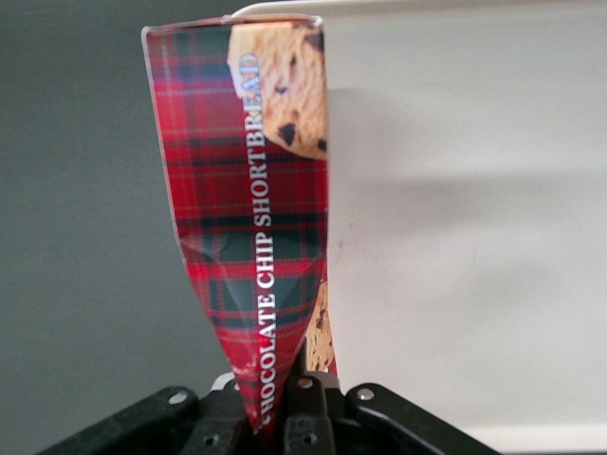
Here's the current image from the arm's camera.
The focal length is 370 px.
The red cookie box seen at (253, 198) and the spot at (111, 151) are 7 in apart.
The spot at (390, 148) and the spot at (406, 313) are 4 in apart.
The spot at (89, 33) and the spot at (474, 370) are 13 in apart.
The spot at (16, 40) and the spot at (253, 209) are 9 in apart.
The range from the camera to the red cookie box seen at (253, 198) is 3 in.
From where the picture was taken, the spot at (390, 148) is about 9 in away.
